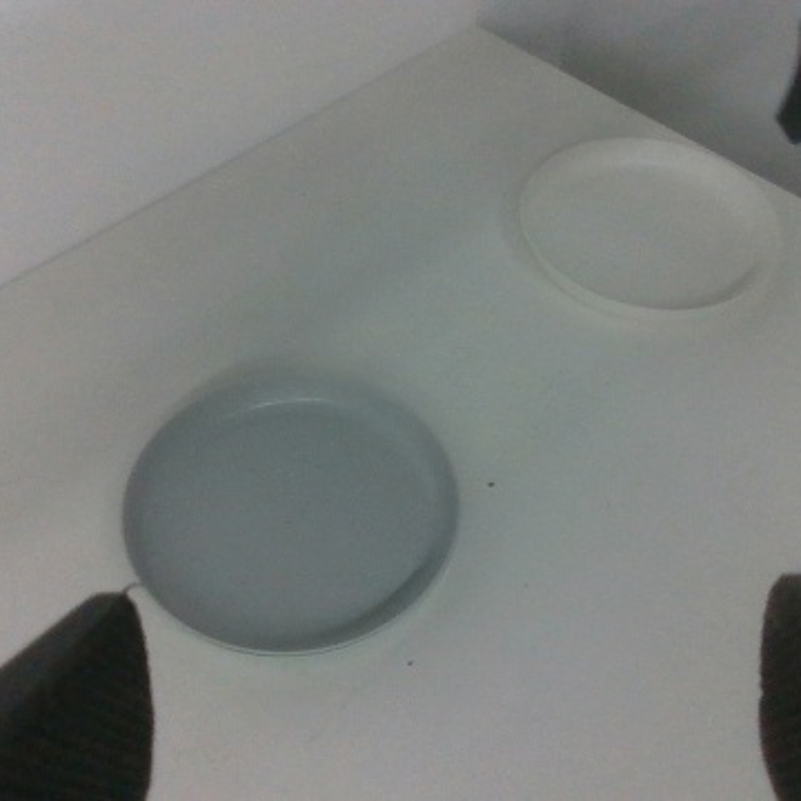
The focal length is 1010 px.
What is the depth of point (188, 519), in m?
0.588
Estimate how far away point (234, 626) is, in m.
0.539
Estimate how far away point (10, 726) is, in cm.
8.7
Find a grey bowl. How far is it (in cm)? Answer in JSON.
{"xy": [292, 510], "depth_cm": 59.1}
